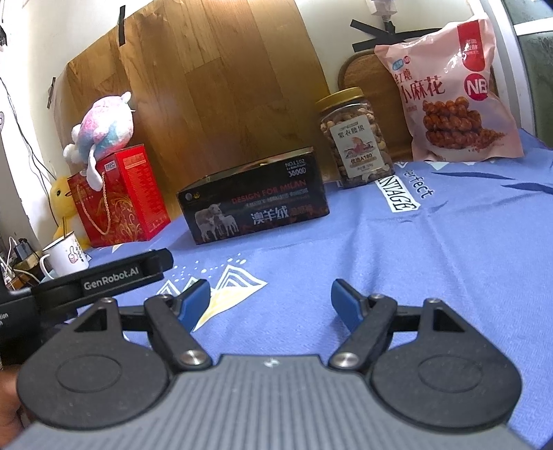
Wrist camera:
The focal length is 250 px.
### I want the one farther from the camera, the point at (369, 344) or the crinkly pink snack bag located at (449, 93).
crinkly pink snack bag located at (449, 93)

### What's the difference between how far the point at (360, 155) is and how far the point at (330, 267) is from the camera (cm)? Just the number.
16.6

### Please report the distance between the lens and the point at (254, 62). Report lengths in cm. Just the number.
42.4

### the depth at the point at (270, 143) (cm)? Just the number.
49.8

